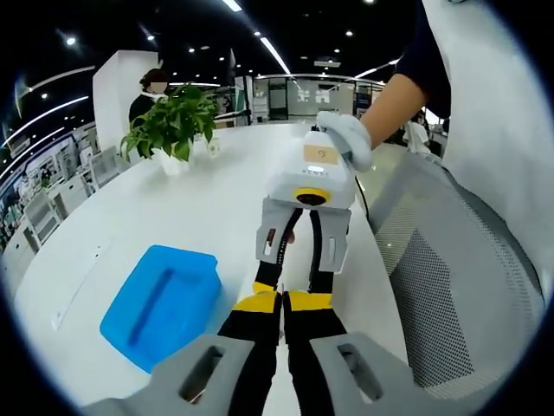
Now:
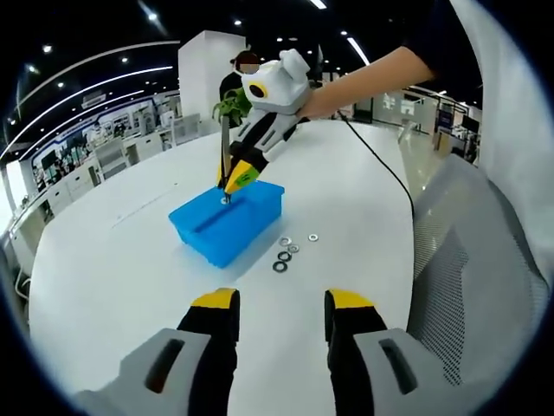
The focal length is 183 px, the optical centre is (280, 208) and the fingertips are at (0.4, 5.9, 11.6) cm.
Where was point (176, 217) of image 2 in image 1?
[108, 327]
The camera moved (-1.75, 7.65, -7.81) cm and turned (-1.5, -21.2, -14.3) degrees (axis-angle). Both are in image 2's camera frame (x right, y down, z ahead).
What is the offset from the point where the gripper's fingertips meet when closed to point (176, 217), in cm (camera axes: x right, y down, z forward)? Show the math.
In image 1: (108, 327)
Lens distortion: too large to triangulate
Depth ≈ 26.1 cm
Right of the camera ≈ -16.9 cm
Down from the camera ≈ 1.5 cm
Offset = (right, down, depth) − fingertips = (-16.9, 1.5, 26.1) − (0.4, 5.9, 11.6) = (-17.3, -4.4, 14.5) cm
Between the fingers? no
